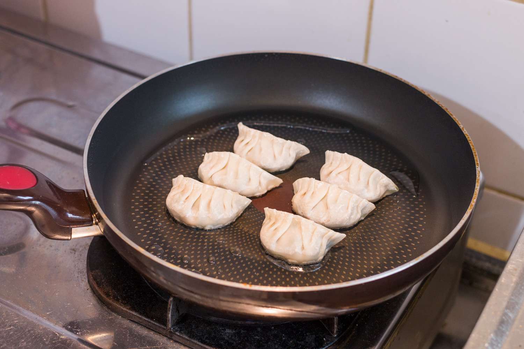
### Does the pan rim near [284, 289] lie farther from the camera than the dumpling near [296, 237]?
No

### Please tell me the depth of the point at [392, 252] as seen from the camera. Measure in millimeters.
Roughly 588 millimeters.

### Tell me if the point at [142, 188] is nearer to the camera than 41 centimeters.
No

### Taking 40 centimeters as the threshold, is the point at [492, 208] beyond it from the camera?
Yes

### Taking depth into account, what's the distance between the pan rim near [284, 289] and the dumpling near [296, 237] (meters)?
roughly 0.094 meters

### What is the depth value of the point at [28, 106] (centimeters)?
Depth: 76.1 centimeters.

